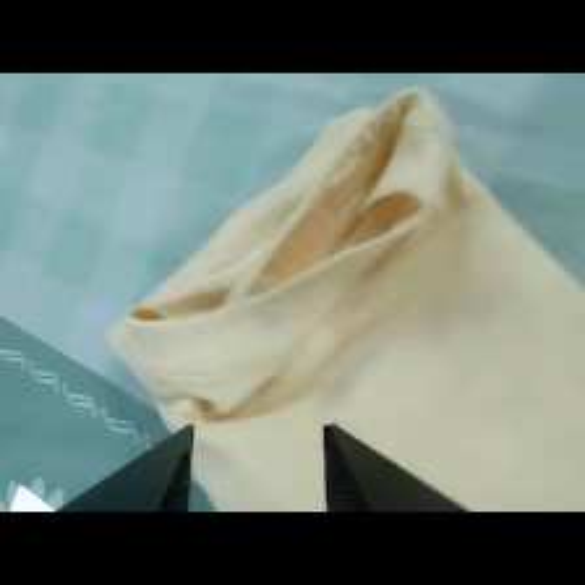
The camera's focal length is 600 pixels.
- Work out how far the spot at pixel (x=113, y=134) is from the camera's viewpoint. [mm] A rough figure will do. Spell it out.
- Three hundred sixty-five millimetres
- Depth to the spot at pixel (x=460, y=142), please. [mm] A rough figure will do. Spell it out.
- Two hundred fifty-two millimetres
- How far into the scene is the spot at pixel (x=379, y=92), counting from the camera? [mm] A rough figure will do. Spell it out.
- Two hundred seventy-five millimetres
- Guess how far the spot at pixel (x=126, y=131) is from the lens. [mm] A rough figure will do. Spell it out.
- Three hundred sixty millimetres
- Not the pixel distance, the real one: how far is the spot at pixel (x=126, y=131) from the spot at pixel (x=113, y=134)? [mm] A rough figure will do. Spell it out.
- Eleven millimetres
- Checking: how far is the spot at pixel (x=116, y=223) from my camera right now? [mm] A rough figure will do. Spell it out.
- Three hundred fifty-eight millimetres
